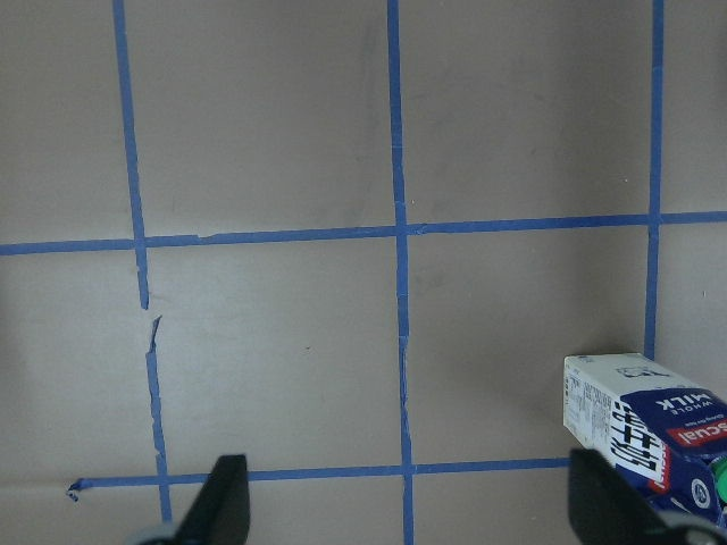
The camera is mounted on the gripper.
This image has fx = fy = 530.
Judging by eye, the point at <286, 407> is 51.8 centimetres from the camera.
The distance of the point at <612, 323> from the point at <222, 334> is about 37.5 centimetres.
The point at <490, 89> has a depth from the camera of 47.5 centimetres.
Judging by eye, the point at <383, 64> is 47.1 centimetres from the camera.
The scene depth at the point at <67, 527> is 53.5 centimetres.
From the lens, the point at <222, 334> is about 50.7 centimetres away.
The depth of the point at <612, 323> is 50.8 centimetres.
